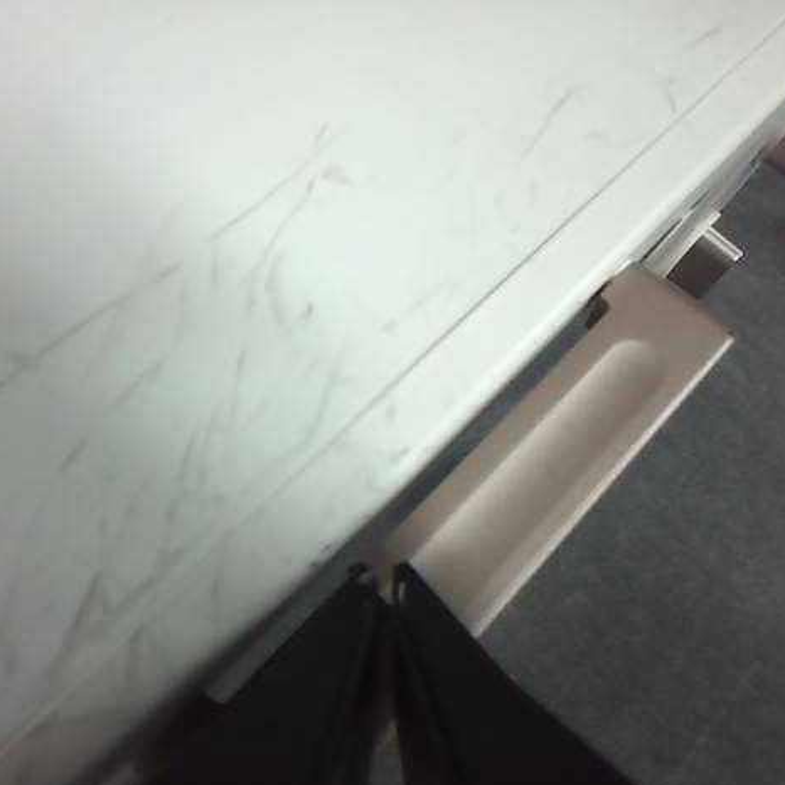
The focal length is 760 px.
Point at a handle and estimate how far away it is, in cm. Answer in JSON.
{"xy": [560, 457], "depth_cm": 14.4}
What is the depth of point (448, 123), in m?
0.153
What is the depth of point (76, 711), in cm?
10.7
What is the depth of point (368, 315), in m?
0.135
